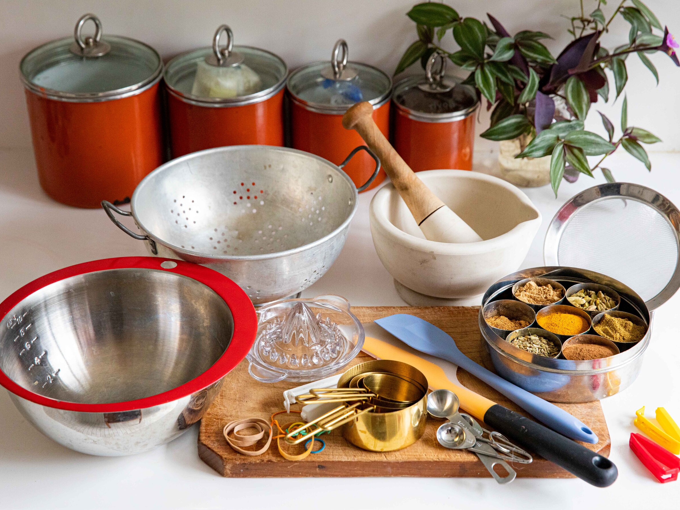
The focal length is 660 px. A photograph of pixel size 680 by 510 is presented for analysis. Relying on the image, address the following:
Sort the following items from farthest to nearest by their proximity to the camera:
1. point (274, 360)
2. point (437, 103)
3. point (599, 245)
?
point (437, 103)
point (599, 245)
point (274, 360)

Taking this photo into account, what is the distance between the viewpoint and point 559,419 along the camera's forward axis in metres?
0.70

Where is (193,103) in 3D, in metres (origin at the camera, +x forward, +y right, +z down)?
(1.09, -0.24, -0.25)

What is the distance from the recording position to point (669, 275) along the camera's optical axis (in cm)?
89

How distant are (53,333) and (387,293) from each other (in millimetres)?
460

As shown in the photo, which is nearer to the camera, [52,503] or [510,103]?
[52,503]

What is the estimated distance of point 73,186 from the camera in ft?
3.71

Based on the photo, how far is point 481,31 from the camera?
1081 mm

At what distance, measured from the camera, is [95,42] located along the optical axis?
1121 millimetres

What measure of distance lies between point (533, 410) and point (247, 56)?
2.63ft

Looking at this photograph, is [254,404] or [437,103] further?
[437,103]

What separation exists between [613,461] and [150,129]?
869mm

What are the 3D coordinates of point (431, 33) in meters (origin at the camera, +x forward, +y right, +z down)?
(1.17, 0.16, -0.39)

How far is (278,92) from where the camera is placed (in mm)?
1130

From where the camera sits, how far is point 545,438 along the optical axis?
2.16 feet

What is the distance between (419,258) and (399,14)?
0.56 m

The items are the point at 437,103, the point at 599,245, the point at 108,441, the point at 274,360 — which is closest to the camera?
the point at 108,441

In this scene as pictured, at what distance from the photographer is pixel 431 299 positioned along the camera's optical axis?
94 centimetres

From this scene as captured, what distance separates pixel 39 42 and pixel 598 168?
109cm

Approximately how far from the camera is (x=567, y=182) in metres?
1.25

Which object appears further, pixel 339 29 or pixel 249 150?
pixel 339 29

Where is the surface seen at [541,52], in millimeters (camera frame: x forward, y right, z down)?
(1071, 327, -329)

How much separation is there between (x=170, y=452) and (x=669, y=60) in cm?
113
